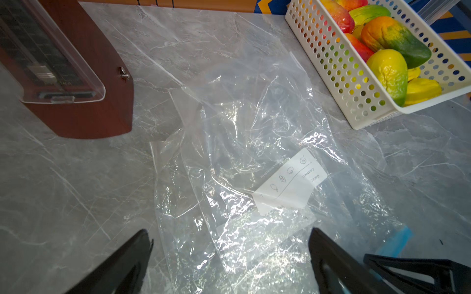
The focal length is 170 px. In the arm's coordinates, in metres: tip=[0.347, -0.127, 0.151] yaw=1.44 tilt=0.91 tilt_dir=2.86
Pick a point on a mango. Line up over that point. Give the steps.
Mango: pixel (386, 63)
Going straight down, the gripper lands at: (211, 230)
Offset right in the image ≈ 0.290 m
Offset up in the image ≈ 0.248 m
Image right, in the arm's axes = (cos(yaw), sin(yaw)) = (cos(1.44), sin(1.44)) = (0.130, 0.991)
Image up, in the arm's axes = (-sin(yaw), cos(yaw)) = (-0.991, 0.130)
Move = offset right × image right + offset up × image up = 0.290 × (0.130, 0.991) + 0.248 × (-0.991, 0.130) = (-0.208, 0.320) m
New position = tip + move = (0.347, -0.127) + (-0.208, 0.320) = (0.139, 0.193) m
Length of the move = √((-0.208)² + 0.320²) = 0.382 m
Lined up before the move (within 0.02 m)? 0.382 ≥ 0.02, so no
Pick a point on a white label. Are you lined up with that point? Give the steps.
White label: pixel (287, 190)
Going straight down, the gripper lands at: (211, 230)
Offset right in the image ≈ 0.114 m
Offset up in the image ≈ 0.051 m
Image right, in the arm's axes = (cos(yaw), sin(yaw)) = (cos(1.44), sin(1.44)) = (0.130, 0.991)
Image up, in the arm's axes = (-sin(yaw), cos(yaw)) = (-0.991, 0.130)
Move = offset right × image right + offset up × image up = 0.114 × (0.130, 0.991) + 0.051 × (-0.991, 0.130) = (-0.036, 0.120) m
New position = tip + move = (0.347, -0.127) + (-0.036, 0.120) = (0.311, -0.007) m
Length of the move = √((-0.036)² + 0.120²) = 0.125 m
Lined up (within 0.02 m)? 0.125 ≥ 0.02, so no
